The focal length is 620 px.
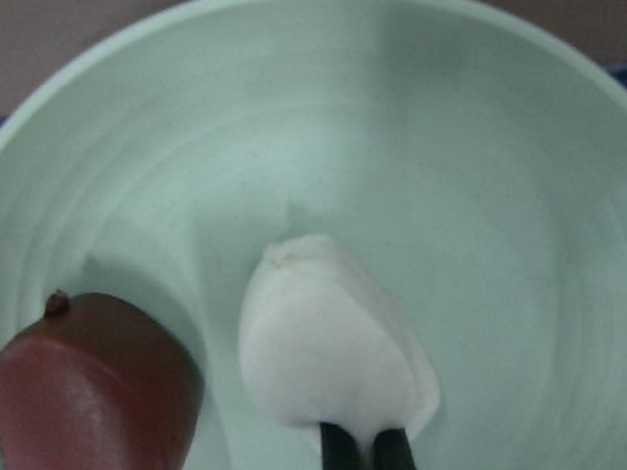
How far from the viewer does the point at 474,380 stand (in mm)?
179

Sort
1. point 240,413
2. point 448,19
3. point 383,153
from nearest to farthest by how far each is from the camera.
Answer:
point 448,19, point 383,153, point 240,413

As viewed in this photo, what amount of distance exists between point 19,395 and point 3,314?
0.03 m

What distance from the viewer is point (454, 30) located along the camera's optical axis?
0.13 metres

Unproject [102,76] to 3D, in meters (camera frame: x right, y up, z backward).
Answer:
(-0.044, 0.033, -0.131)

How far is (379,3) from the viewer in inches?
4.92

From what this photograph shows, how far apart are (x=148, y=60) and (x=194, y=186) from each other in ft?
0.12

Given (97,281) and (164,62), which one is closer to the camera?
(164,62)

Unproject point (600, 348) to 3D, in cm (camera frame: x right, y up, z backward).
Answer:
(7.9, -3.1, -17.1)

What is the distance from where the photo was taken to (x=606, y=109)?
0.13 meters

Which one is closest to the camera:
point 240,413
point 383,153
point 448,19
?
point 448,19

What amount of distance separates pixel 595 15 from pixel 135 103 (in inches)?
4.37

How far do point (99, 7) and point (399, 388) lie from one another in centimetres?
11.7

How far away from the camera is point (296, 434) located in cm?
18.5

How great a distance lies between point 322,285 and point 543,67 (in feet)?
0.23

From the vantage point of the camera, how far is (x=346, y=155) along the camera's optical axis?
157 mm

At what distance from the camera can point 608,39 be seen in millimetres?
151

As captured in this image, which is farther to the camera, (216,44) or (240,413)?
(240,413)

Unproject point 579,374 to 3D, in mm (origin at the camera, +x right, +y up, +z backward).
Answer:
(75, -39, -175)

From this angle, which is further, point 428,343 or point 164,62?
point 428,343

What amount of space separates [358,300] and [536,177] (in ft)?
0.18

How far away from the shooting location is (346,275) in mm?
156

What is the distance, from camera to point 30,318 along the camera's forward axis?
0.17m
